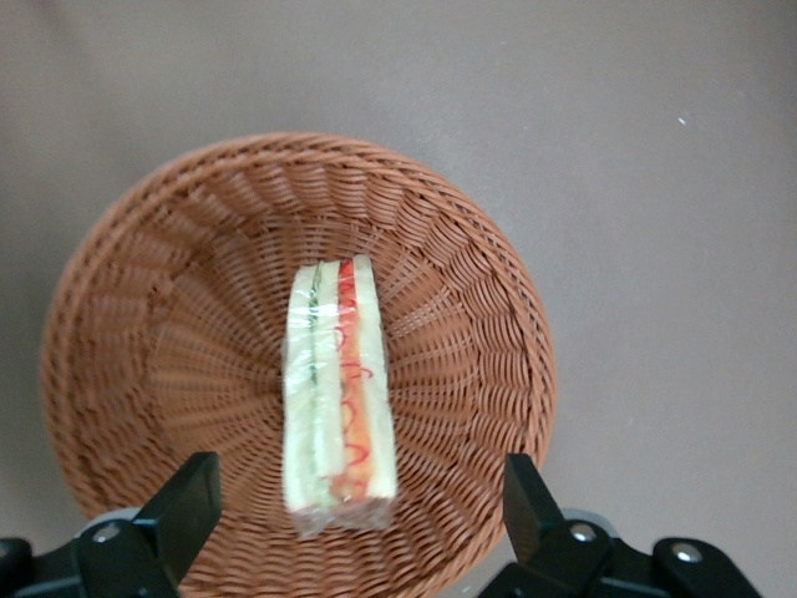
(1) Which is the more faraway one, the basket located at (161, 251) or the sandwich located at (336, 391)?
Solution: basket
